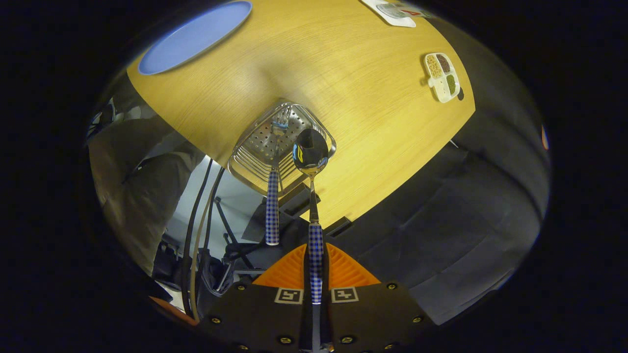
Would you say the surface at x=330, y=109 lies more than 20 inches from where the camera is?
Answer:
nope
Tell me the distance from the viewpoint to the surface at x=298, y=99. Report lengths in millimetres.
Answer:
Somewhere near 216 millimetres.
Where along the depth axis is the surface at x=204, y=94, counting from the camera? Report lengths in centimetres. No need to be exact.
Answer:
I'd say 16 centimetres.
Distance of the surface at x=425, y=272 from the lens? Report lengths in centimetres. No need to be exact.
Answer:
I'd estimate 48 centimetres.
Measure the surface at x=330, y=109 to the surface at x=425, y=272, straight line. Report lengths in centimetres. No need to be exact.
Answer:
Estimated: 78 centimetres.
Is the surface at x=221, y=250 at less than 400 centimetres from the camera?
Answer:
yep
